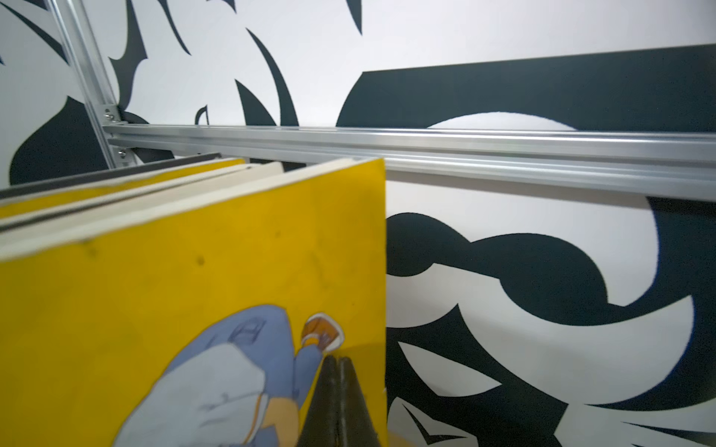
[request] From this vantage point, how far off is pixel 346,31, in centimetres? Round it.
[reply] ~22 cm
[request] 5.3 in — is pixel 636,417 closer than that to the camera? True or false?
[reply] false
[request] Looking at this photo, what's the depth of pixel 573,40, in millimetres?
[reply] ~162 mm
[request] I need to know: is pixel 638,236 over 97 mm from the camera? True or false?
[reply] true
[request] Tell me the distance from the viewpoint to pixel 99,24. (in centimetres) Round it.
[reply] ~38 cm
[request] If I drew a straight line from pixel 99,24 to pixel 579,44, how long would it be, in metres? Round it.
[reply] ~0.59 m
